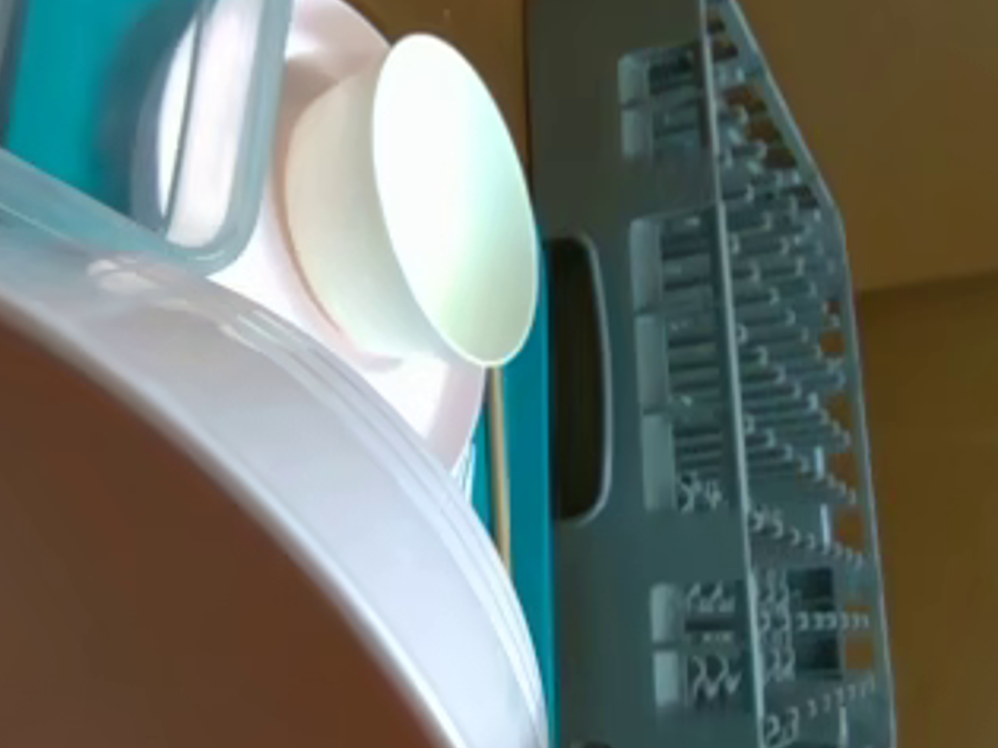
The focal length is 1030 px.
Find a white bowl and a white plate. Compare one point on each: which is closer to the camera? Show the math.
White bowl: pixel (362, 207), depth ≈ 32.6 cm
White plate: pixel (432, 388), depth ≈ 39.9 cm
Depths: 32.6 < 39.9
Answer: white bowl
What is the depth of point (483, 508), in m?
0.462
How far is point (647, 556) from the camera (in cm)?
50.8
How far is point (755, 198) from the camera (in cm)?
70.4
